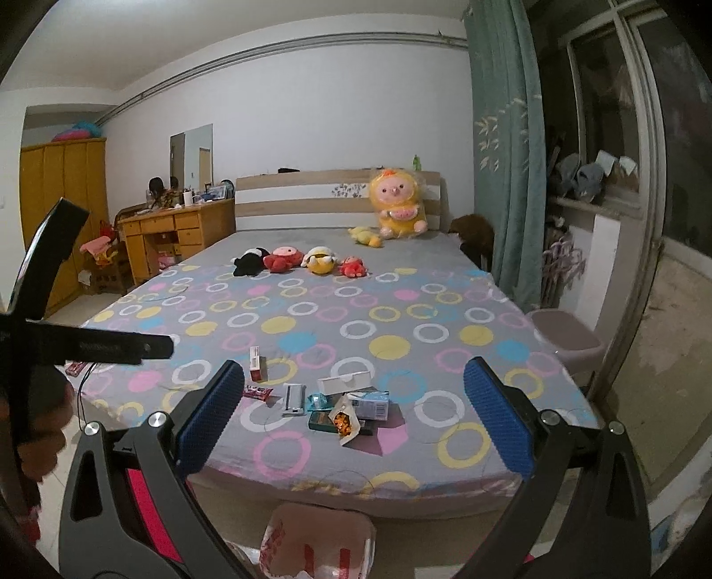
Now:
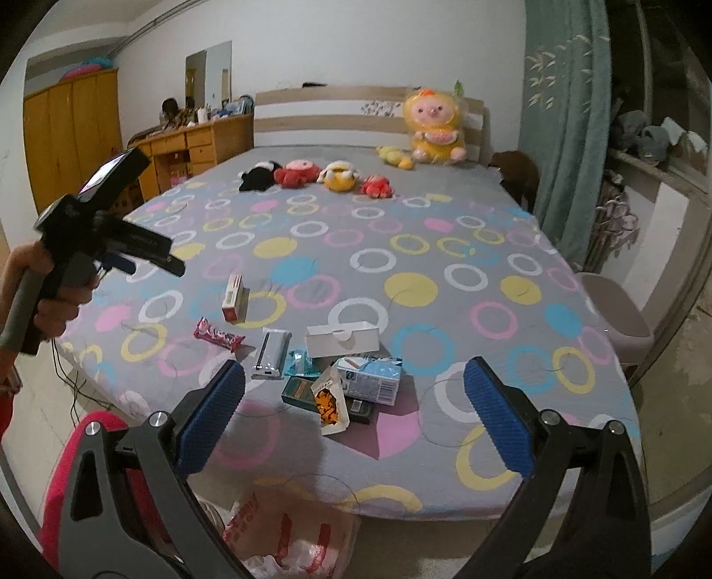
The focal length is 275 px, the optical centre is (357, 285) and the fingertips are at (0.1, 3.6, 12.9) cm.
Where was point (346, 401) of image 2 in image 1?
[356, 417]
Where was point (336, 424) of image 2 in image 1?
[350, 434]
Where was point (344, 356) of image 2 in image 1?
[349, 392]
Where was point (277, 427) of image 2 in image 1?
[307, 445]
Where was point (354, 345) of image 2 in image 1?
[355, 384]
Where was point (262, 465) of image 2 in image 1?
[299, 473]
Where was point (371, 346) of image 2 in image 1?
[366, 384]
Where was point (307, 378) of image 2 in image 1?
[324, 411]
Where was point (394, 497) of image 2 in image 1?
[399, 479]
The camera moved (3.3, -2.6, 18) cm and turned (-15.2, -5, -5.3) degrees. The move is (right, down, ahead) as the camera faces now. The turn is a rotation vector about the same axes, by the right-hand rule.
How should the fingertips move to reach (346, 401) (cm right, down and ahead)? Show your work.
Match in image 1: (356, 417)
Lens distortion: too large to triangulate
Estimated depth ≈ 32.3 cm
Right of the camera ≈ -1.4 cm
Down from the camera ≈ 14.5 cm
From the fingertips = (right, down, depth) − fingertips = (-1.4, 14.5, 32.3) − (0.1, 3.6, 12.9) = (-1.5, 10.9, 19.4) cm
Between the fingers? no
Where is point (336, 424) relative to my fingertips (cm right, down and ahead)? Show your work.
Match in image 1: (350, 434)
Lens distortion: too large to triangulate
Estimated depth ≈ 28.2 cm
Right of the camera ≈ -2.4 cm
Down from the camera ≈ 15.7 cm
From the fingertips = (right, down, depth) − fingertips = (-2.4, 15.7, 28.2) − (0.1, 3.6, 12.9) = (-2.5, 12.1, 15.3) cm
Between the fingers? no
